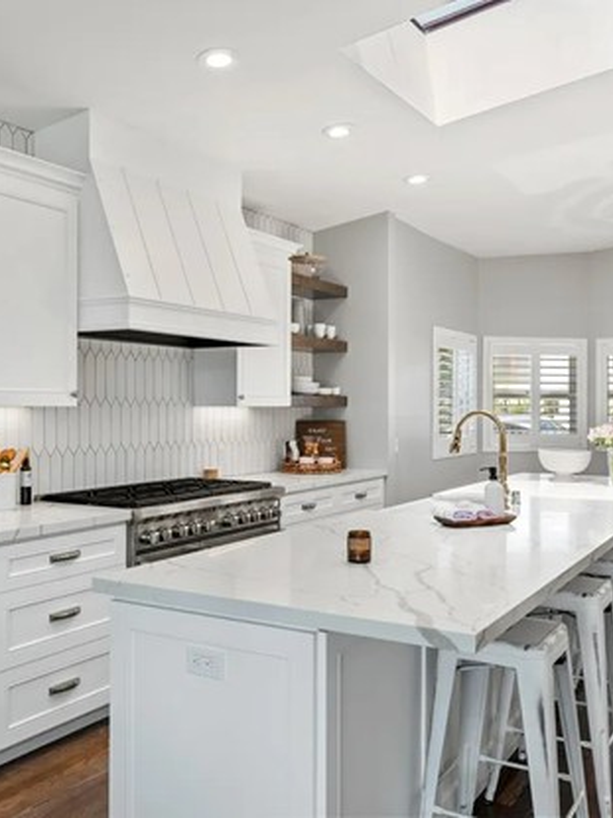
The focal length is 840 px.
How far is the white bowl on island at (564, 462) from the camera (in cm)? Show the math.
Opposite edges: (538, 458), (591, 459)
Real size ≈ 33.5 cm
Size in pixels = √((591 - 538)² + (459 - 458)²) = 53 px
Depth = focal length × real size / size in pixels = 840 × 33.5 / 53 = 530.9 cm
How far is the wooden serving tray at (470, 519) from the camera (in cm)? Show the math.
Opposite edges: (434, 519), (516, 519)
Real size ≈ 30.2 cm
Size in pixels = 516 - 434 = 82 px
Depth = focal length × real size / size in pixels = 840 × 30.2 / 82 = 309.4 cm
